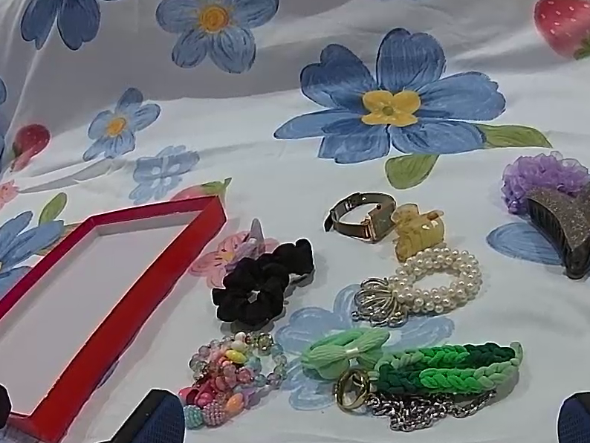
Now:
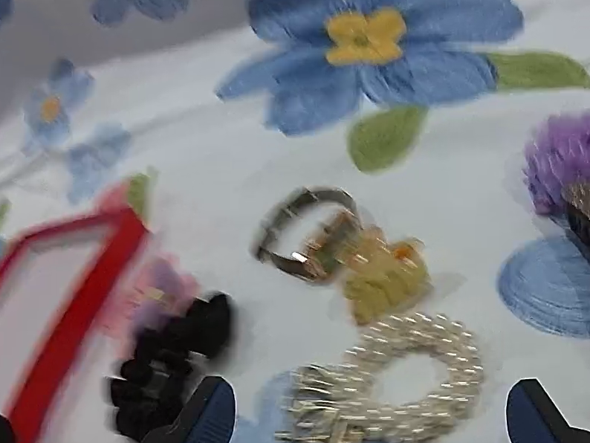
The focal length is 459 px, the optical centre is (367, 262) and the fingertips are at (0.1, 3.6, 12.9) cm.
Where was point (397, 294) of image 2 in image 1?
[427, 242]
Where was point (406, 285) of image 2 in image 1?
[432, 236]
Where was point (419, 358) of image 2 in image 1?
[441, 272]
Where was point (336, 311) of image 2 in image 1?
[385, 254]
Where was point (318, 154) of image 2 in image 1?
[363, 175]
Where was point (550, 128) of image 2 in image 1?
[519, 163]
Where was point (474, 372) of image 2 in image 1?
[476, 274]
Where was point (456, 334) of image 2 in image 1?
[465, 257]
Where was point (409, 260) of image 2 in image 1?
[434, 221]
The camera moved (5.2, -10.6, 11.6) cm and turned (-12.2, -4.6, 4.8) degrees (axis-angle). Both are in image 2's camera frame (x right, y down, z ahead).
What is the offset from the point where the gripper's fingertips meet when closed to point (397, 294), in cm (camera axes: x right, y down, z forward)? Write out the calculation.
Match in image 1: (427, 242)
Lens distortion: small
With the camera's turn undone = (427, 242) rotated by (12.2, 4.6, -4.8) degrees = (462, 134)
Parallax in y = 134 - 294 = -160 px
Pixels from centre = 134 - 262 = -128 px
Depth = (focal length · move down - pixels from centre · move ahead) / parallax = (459 · (-10.6) - (-128) · 11.6) / (-160) = (-4865.4 - (-1484.8)) / (-160) = -3380.6 / (-160) = 21.1 cm
Right of the camera = (x - centre x) · depth / focal length = (397 - 367) · 21.1 / 459 = 1.4 cm
Down from the camera = (y - centre y) · depth / focal length = (294 - 262) · 21.1 / 459 = 1.5 cm
Offset = (right, down, depth) - fingertips = (1.4, 1.5, 21.1) - (0.1, 3.6, 12.9) = (1.3, -2.1, 8.2) cm
Between the fingers? no
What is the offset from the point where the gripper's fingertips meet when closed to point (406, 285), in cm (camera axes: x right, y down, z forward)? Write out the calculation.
Match in image 1: (432, 236)
Lens distortion: small
With the camera's turn undone = (432, 236) rotated by (12.2, 4.6, -4.8) degrees = (467, 127)
Parallax in y = 127 - 285 = -158 px
Pixels from centre = 127 - 262 = -135 px
Depth = (focal length · move down - pixels from centre · move ahead) / parallax = (459 · (-10.6) - (-135) · 11.6) / (-158) = (-4865.4 - (-1566)) / (-158) = -3299.4 / (-158) = 20.9 cm
Right of the camera = (x - centre x) · depth / focal length = (406 - 367) · 20.9 / 459 = 1.8 cm
Down from the camera = (y - centre y) · depth / focal length = (285 - 262) · 20.9 / 459 = 1.0 cm
Offset = (right, down, depth) - fingertips = (1.8, 1.0, 20.9) - (0.1, 3.6, 12.9) = (1.7, -2.6, 8.0) cm
Between the fingers? no
